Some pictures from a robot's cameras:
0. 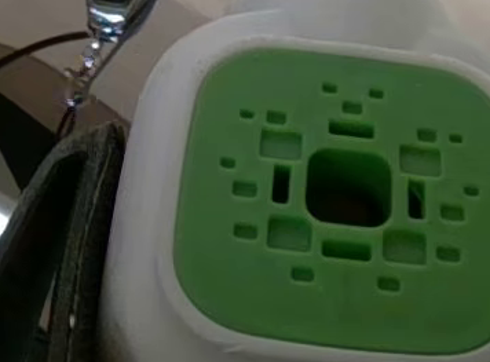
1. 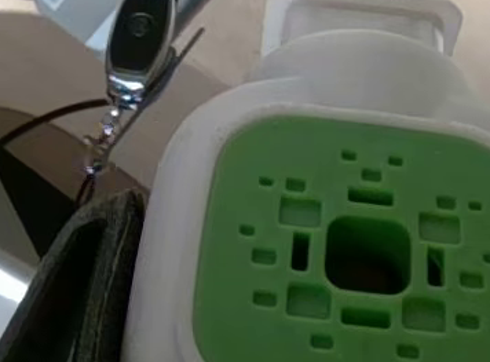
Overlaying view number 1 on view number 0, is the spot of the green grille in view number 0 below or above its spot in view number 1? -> Above
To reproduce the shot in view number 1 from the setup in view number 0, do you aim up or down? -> Up
